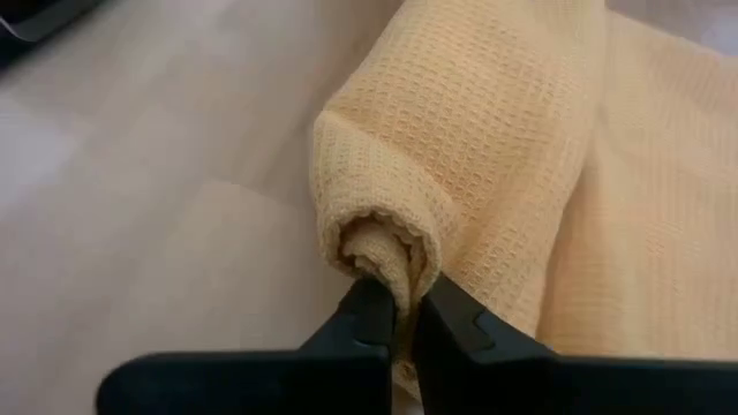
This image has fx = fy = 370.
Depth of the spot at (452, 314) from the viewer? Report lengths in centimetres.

7cm

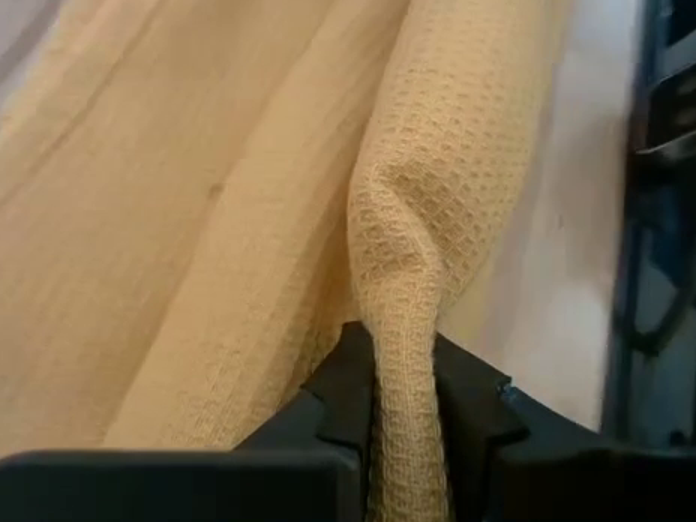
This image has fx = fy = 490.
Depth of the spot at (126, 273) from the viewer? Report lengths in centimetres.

15cm

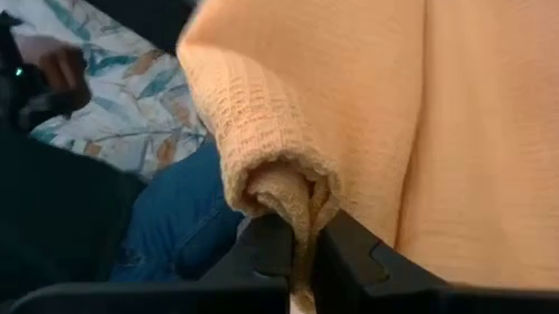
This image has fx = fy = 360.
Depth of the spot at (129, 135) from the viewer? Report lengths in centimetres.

204cm

